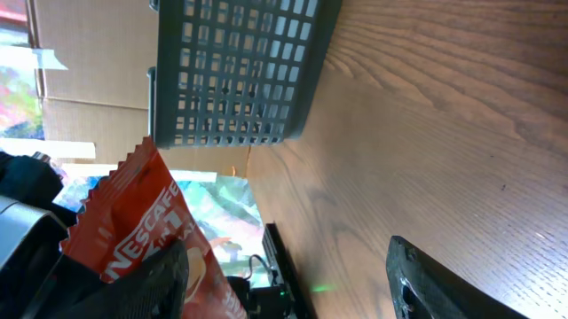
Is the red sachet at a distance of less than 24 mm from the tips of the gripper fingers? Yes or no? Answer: no
